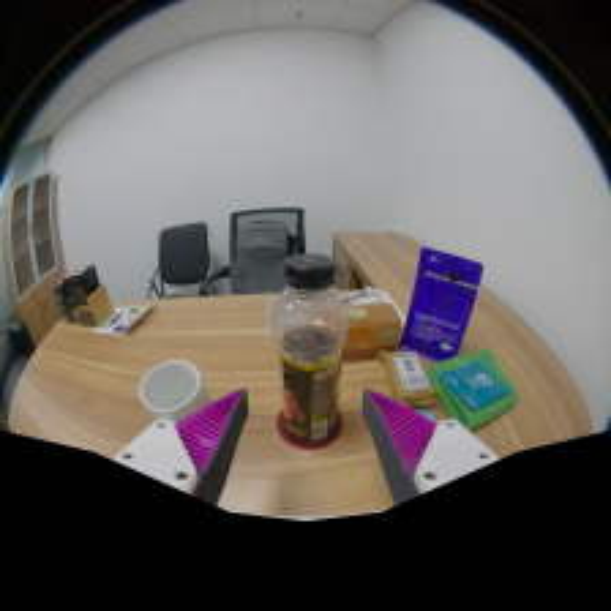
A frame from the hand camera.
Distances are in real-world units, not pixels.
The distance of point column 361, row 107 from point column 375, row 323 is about 164.2 cm.
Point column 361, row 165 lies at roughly 140.8 cm from the camera.
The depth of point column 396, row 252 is 101.0 cm.
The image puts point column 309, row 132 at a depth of 128.0 cm.
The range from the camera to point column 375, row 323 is 38.8 cm.
